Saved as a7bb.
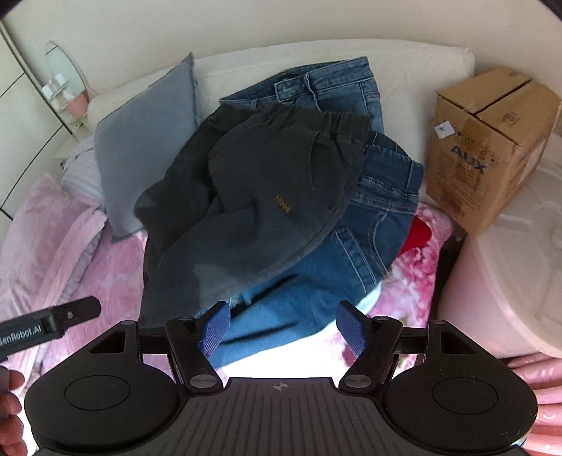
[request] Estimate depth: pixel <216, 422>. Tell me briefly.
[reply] Its depth is about 0.044 m.
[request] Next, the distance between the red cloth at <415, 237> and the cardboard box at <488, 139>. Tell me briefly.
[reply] I'd say 0.210 m.
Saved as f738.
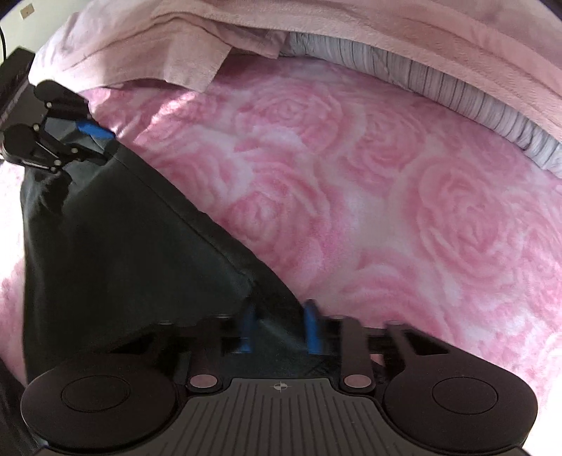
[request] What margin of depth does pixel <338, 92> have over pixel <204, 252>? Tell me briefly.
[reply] About 0.057 m further away.
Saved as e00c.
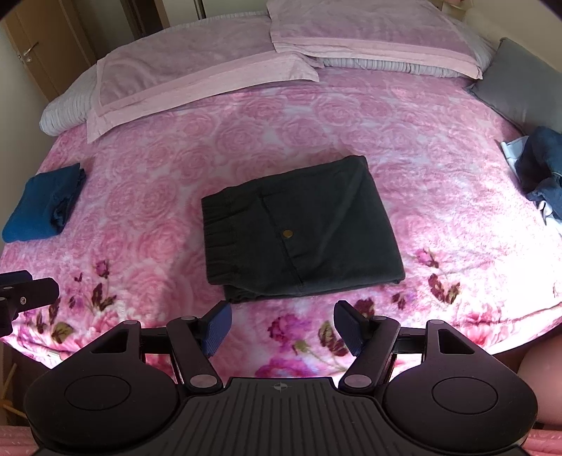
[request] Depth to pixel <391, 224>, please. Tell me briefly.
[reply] The camera is 0.438 m from pixel <391, 224>.
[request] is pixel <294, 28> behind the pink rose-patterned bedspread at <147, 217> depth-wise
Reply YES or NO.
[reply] YES
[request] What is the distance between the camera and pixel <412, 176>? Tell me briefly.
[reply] Close to 0.494 m.
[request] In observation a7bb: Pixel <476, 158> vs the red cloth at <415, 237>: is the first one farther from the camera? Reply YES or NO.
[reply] NO
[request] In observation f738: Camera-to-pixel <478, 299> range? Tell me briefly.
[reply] Close to 0.139 m.
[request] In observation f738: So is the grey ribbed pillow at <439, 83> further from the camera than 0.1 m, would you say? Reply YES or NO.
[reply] YES
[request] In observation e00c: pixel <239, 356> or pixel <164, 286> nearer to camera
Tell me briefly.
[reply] I'd say pixel <239, 356>.
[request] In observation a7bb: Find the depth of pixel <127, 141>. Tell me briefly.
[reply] Its depth is about 0.547 m.
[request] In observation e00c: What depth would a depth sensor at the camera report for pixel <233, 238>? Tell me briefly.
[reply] It's roughly 0.376 m from the lens.
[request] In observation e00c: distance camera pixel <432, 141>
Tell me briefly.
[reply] Pixel <432, 141> sits about 0.546 m away.
